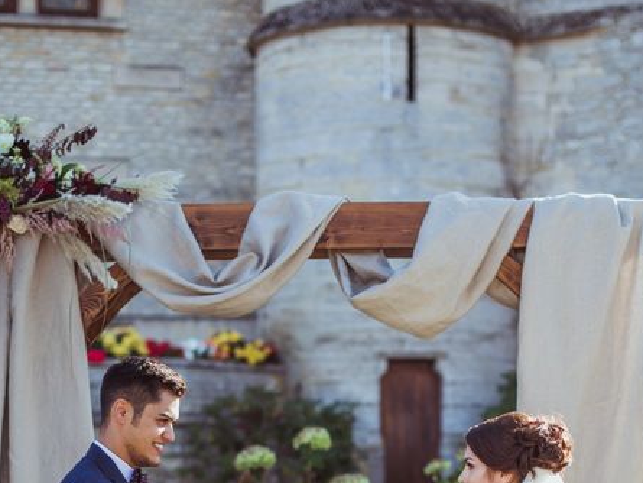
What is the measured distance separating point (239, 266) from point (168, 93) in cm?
1103

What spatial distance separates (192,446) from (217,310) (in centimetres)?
808

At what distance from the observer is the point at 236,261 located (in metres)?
5.58

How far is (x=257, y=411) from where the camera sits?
45.0 ft

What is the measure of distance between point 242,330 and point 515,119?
3574mm

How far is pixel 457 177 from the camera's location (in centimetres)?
1478

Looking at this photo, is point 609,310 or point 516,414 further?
point 609,310

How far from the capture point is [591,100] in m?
15.2

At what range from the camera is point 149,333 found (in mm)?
15808

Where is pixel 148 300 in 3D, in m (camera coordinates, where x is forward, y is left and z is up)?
(16.17, 1.82, -0.62)

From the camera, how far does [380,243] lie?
5.59 metres

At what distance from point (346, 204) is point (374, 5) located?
30.3 feet

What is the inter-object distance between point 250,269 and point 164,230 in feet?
1.16

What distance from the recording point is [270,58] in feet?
50.4

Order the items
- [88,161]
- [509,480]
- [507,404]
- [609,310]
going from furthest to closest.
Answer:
[88,161] → [507,404] → [609,310] → [509,480]

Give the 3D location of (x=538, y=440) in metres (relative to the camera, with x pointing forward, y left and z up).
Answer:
(4.02, -0.57, -0.52)

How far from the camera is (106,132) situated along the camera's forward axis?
643 inches

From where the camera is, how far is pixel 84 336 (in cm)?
558

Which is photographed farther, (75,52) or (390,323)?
(75,52)

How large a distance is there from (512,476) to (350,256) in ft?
5.81

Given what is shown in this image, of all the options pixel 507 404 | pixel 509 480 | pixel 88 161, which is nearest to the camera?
pixel 509 480

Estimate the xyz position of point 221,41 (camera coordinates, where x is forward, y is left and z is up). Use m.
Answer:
(16.49, 1.07, 2.14)

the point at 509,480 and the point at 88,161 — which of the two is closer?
the point at 509,480
